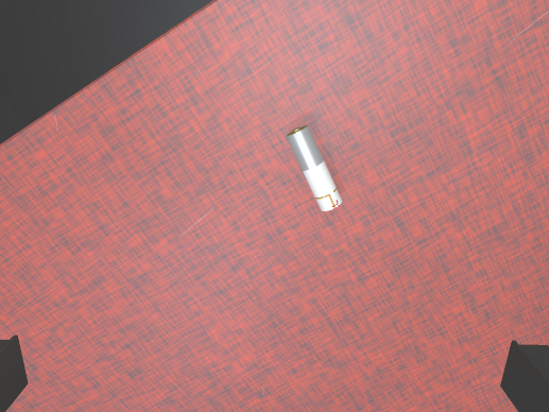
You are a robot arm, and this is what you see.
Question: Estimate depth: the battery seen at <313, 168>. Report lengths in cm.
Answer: It's 28.1 centimetres away.

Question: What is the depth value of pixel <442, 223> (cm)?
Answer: That's 31.2 centimetres.

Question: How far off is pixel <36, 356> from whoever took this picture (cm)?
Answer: Close to 35.8 centimetres.

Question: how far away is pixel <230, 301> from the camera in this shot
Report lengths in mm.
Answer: Close to 338 millimetres.

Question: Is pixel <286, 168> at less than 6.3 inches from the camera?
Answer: no

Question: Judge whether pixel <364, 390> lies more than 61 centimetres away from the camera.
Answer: no

